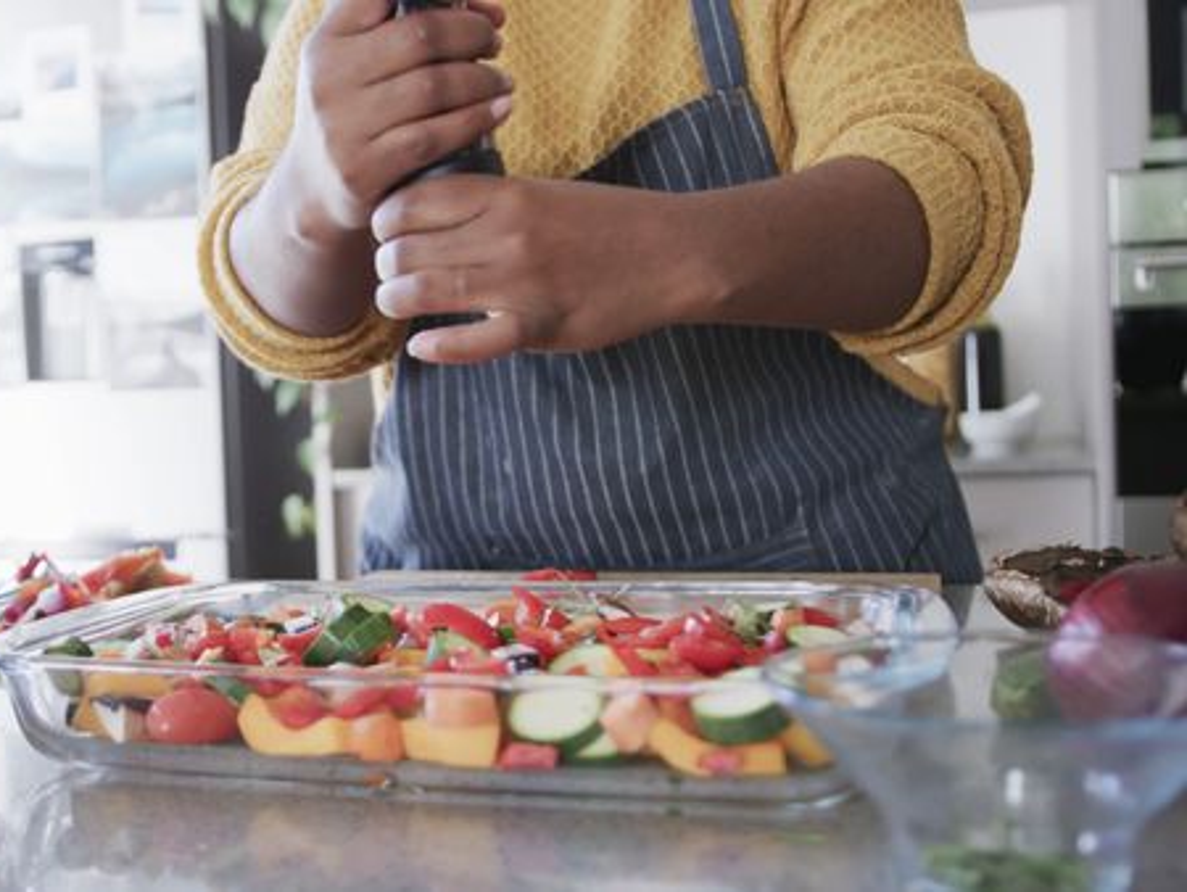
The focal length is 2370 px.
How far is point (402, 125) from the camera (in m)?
1.123
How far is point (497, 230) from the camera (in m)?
1.110
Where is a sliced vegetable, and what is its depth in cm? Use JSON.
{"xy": [288, 737], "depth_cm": 91.7}
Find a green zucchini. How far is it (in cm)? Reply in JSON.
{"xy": [555, 716], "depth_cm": 87.3}
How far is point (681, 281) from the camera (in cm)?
114.3
